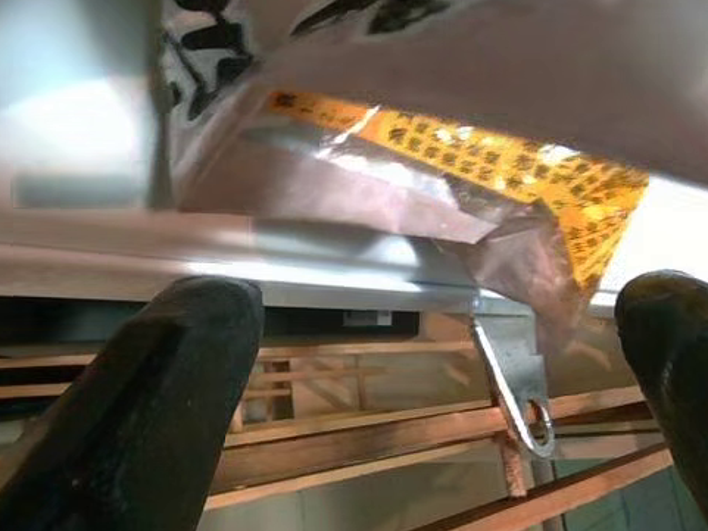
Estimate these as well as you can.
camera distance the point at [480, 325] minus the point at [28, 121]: 10.4 cm
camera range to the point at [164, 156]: 10.6 cm
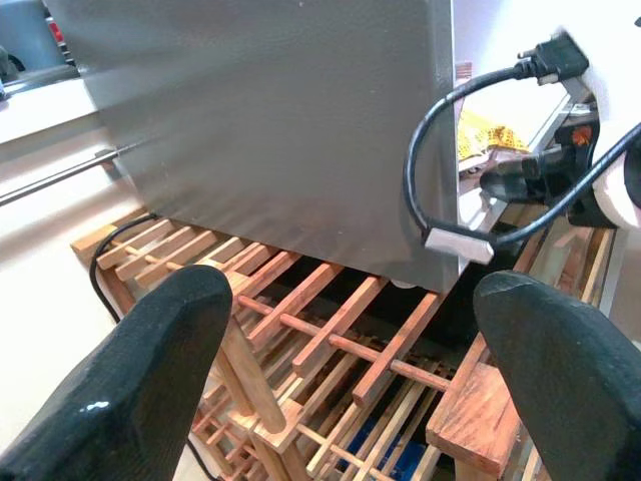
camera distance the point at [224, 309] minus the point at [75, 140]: -36.4 cm
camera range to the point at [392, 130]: 23.2 cm
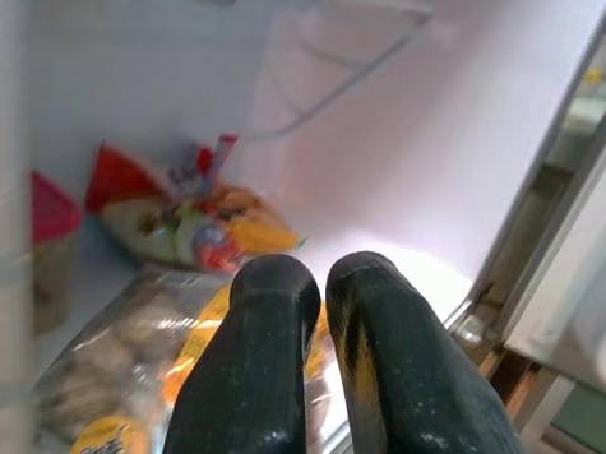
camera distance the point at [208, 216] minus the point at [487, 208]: -7.3 cm
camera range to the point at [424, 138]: 42.2 cm
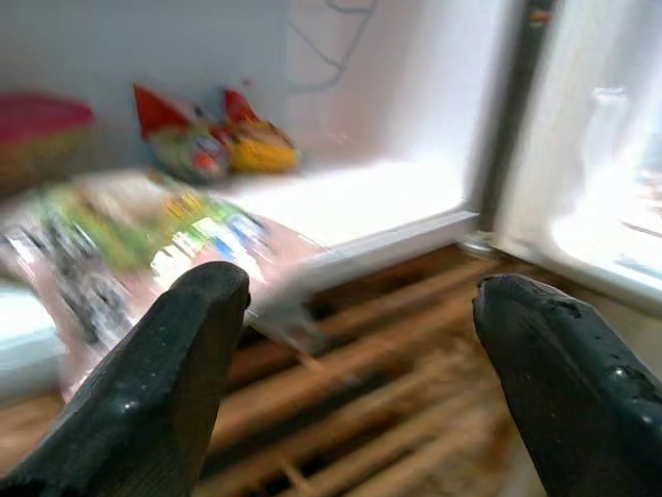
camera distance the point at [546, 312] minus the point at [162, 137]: -24.7 cm
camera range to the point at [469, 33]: 28.2 cm
